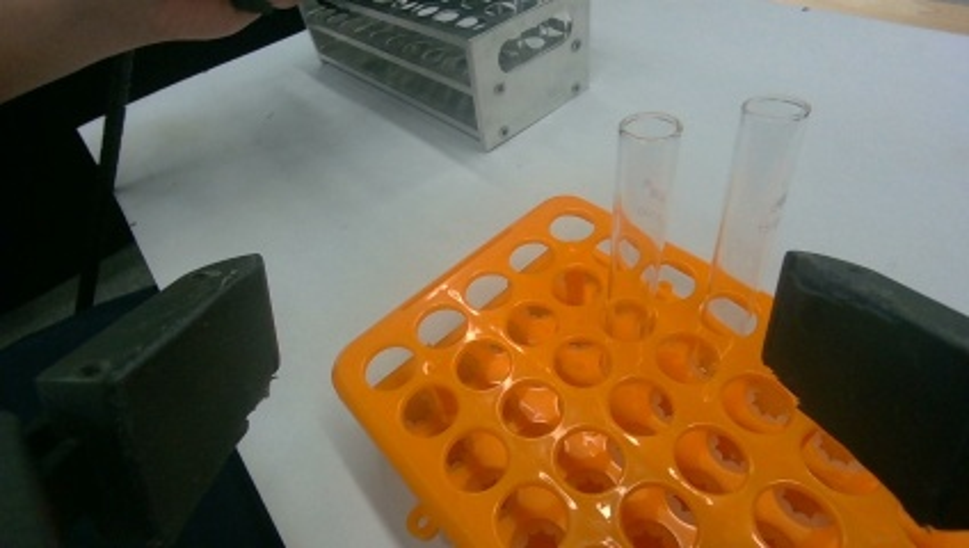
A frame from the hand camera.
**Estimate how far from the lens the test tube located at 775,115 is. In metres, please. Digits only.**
0.115

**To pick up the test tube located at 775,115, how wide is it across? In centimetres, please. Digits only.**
1.4

